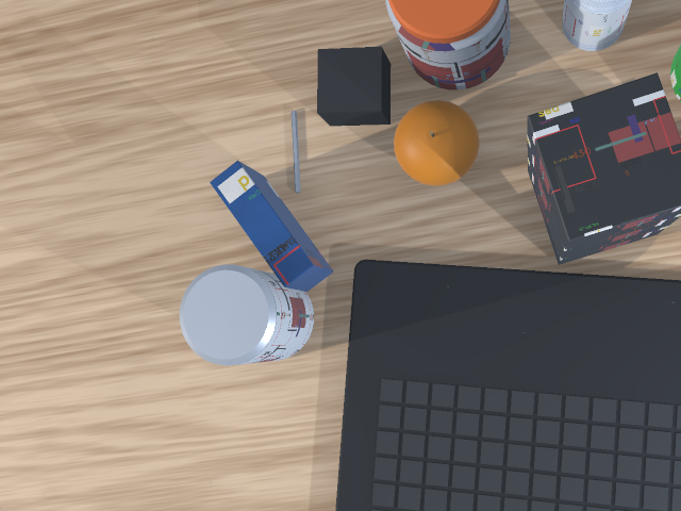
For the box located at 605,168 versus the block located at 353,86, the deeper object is the block.
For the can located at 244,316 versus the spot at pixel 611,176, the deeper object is the can located at 244,316.
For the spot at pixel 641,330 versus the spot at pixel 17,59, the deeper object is the spot at pixel 17,59.
